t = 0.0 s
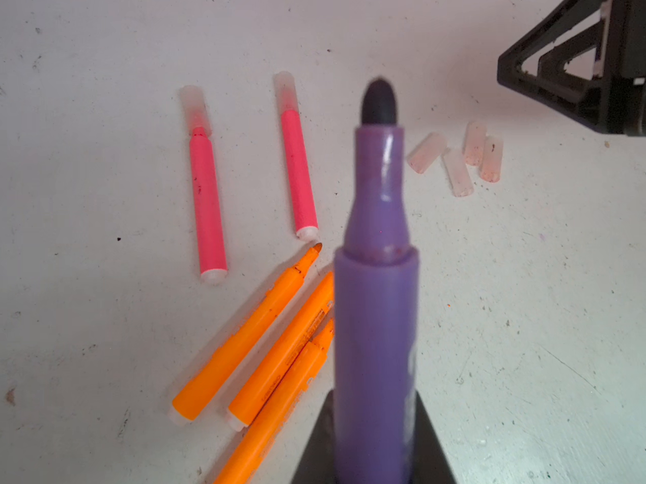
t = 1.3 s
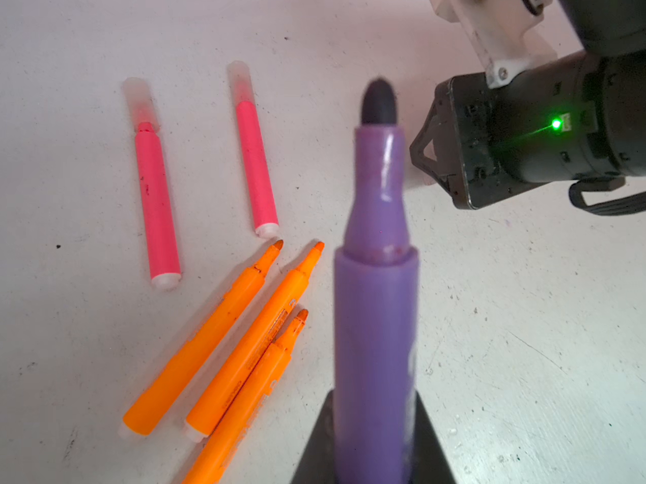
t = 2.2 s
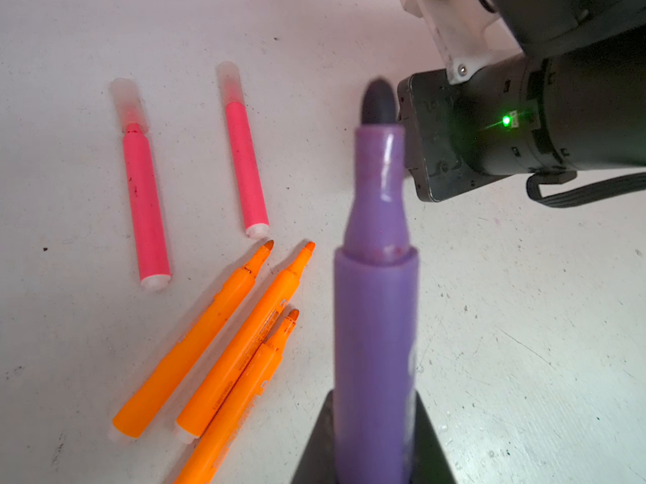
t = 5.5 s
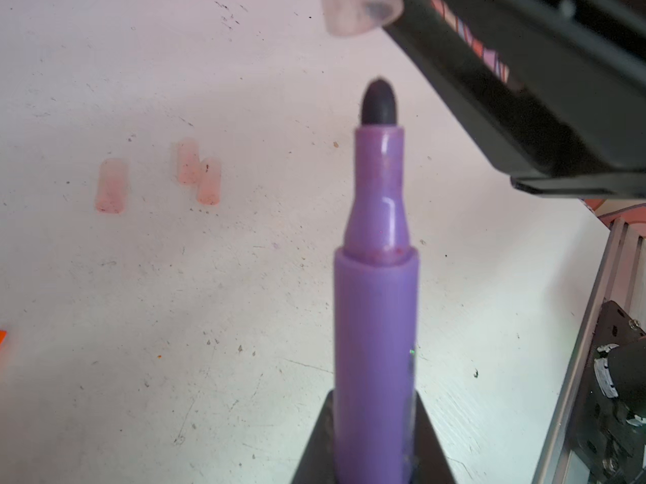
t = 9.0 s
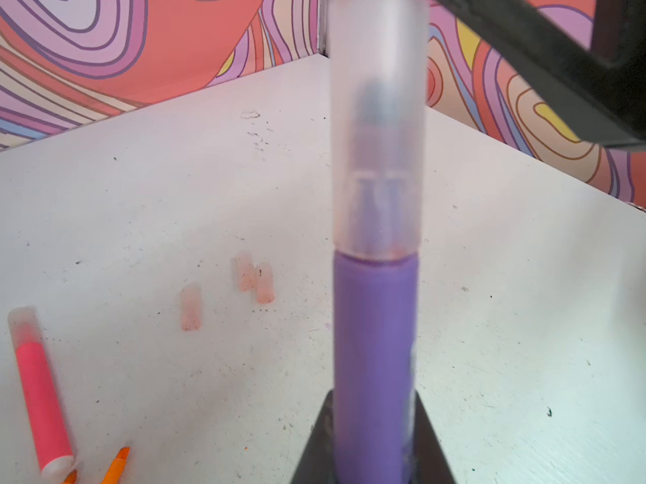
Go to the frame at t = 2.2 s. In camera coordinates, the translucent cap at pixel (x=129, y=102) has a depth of 10.2 inches.
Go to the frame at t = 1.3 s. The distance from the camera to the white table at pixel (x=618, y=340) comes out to 9.8 inches.
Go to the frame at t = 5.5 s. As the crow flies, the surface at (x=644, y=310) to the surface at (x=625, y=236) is 5.3 inches.
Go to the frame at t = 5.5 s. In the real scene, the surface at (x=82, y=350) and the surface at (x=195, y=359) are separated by 2.3 inches, point to point.
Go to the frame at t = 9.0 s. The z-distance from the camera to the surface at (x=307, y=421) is 10.7 inches.
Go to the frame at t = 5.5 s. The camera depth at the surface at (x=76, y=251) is 9.7 inches.
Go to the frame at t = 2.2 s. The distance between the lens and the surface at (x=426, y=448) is 2.9 inches.
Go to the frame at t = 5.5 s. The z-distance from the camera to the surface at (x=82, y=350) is 8.8 inches.
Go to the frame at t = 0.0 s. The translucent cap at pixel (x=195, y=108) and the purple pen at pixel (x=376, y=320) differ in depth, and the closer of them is the purple pen.
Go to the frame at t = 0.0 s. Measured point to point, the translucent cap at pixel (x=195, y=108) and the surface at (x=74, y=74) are 3.4 inches apart.
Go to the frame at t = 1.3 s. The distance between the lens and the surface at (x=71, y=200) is 9.2 inches.
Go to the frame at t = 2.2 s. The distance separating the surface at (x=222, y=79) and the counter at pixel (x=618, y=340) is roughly 14.7 inches.
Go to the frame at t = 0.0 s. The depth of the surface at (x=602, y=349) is 9.4 inches.
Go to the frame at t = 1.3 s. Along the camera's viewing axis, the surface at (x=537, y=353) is 9.4 inches out.
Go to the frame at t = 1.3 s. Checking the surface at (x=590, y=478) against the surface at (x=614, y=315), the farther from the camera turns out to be the surface at (x=614, y=315).
